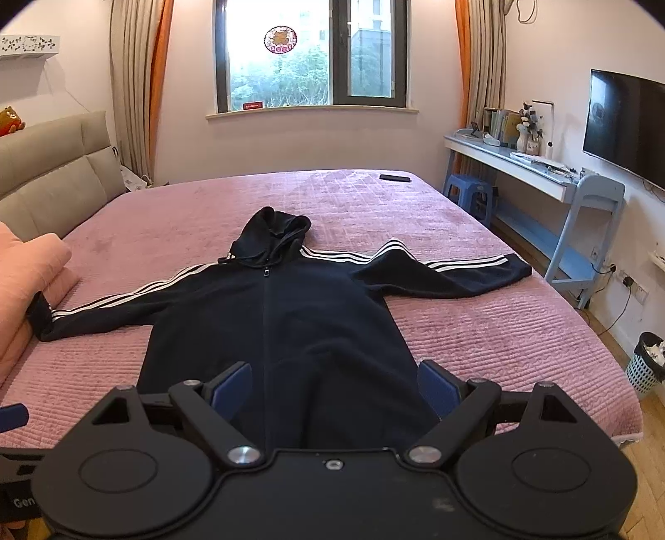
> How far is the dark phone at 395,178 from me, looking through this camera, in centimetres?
~155.5 centimetres
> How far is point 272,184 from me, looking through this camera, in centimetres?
~146.0 centimetres
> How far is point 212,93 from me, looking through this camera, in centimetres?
~185.9 centimetres
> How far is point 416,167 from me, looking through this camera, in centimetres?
~230.0 centimetres
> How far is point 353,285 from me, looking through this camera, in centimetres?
~67.4 centimetres
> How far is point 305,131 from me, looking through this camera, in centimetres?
~210.4 centimetres
